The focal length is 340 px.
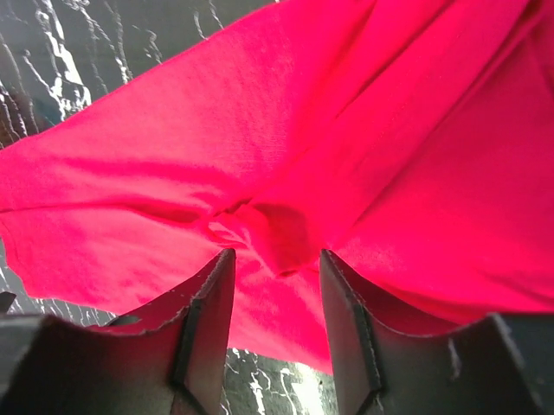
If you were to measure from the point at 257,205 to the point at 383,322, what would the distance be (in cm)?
12.9

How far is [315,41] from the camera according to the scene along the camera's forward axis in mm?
153

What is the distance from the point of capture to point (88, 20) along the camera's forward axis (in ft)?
0.759

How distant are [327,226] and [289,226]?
21 mm

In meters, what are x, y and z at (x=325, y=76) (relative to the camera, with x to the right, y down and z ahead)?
(0.021, -0.063, 0.157)

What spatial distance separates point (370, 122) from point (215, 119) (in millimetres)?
95

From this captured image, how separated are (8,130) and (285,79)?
349mm

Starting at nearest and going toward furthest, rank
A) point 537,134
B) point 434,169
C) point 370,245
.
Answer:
point 537,134 < point 434,169 < point 370,245

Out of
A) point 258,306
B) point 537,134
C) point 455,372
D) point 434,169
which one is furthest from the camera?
point 258,306

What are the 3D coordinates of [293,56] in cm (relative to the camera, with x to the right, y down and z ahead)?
(0.6, -7.4, 16.0)

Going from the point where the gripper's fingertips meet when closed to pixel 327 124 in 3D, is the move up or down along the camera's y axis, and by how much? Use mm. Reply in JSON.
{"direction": "up", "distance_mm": 61}

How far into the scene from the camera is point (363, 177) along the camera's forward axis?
6.31 inches

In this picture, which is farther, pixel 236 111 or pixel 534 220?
pixel 236 111

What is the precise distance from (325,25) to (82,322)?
461mm

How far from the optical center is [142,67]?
8.66 inches

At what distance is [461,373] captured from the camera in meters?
0.041

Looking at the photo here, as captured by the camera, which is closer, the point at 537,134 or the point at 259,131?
the point at 537,134

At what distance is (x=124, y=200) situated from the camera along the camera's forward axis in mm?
277

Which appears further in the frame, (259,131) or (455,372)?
(259,131)

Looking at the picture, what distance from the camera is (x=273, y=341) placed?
0.707 feet

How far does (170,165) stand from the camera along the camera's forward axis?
9.25 inches

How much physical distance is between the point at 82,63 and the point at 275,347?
248 millimetres

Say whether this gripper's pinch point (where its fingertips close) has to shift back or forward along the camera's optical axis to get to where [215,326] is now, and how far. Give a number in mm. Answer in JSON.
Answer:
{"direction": "back", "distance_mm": 44}

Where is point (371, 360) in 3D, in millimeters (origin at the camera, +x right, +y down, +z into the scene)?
(18, 30, 68)

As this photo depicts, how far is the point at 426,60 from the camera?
5.07 inches

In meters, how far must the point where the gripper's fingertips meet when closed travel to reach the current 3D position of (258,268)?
0.064

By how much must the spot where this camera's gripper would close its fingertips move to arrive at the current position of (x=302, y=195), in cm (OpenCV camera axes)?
(1.3, -2.7, 2.9)
